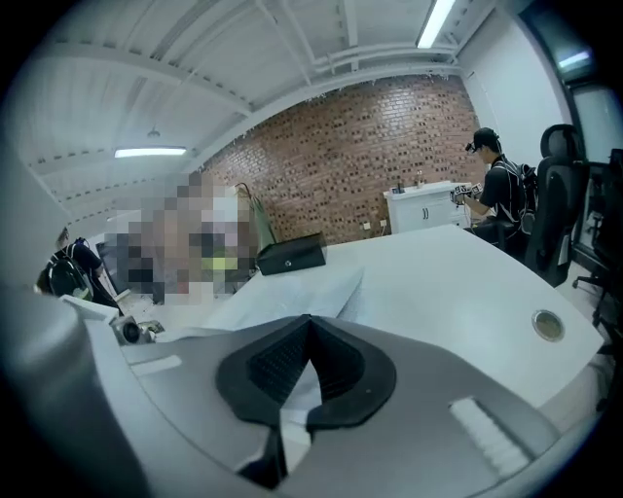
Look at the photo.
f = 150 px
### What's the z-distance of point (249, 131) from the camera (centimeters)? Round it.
204

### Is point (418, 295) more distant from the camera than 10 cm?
yes

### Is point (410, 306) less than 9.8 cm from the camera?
no

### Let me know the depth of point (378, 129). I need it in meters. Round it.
1.60

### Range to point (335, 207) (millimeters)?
2165

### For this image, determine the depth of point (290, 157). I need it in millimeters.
2057

